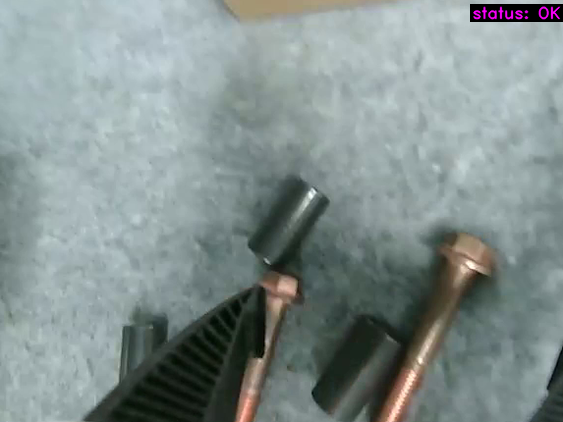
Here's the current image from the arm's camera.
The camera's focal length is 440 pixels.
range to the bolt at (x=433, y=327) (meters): 0.143
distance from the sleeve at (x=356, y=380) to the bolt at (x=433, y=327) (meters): 0.031
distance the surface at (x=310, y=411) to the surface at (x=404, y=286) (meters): 0.057
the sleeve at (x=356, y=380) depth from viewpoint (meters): 0.143
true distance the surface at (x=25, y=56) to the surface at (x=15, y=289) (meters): 0.142
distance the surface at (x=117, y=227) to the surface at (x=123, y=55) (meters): 0.094
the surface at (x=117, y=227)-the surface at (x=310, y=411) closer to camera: surface at (x=310, y=411)
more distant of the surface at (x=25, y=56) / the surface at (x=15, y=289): surface at (x=25, y=56)
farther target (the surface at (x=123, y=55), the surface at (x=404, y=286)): surface at (x=123, y=55)
